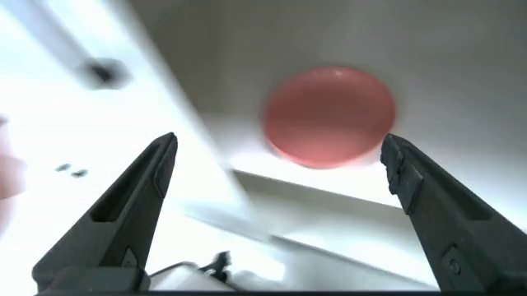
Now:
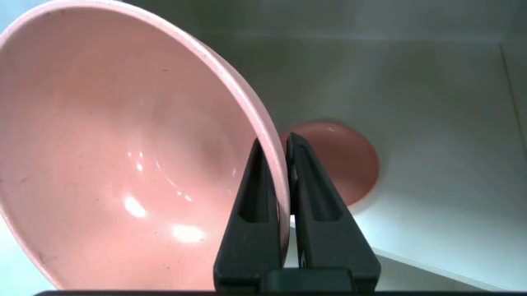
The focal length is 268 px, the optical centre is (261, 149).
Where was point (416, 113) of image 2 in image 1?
[433, 50]
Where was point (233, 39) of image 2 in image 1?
out of view
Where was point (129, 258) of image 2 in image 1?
hidden
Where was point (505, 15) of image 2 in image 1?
out of view
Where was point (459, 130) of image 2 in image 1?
[485, 64]
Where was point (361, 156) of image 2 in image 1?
[374, 102]
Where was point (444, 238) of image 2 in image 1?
[471, 183]
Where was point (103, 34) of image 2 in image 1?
out of view
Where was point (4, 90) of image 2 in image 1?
out of view
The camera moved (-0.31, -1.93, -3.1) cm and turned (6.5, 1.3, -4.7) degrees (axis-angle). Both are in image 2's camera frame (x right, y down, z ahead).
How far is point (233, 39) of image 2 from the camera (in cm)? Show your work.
Same point in image 1: out of view, so can't triangulate
Estimated depth ≈ 72.1 cm
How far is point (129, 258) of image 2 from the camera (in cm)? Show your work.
Same point in image 1: hidden, so can't triangulate
Estimated depth ≈ 15.5 cm
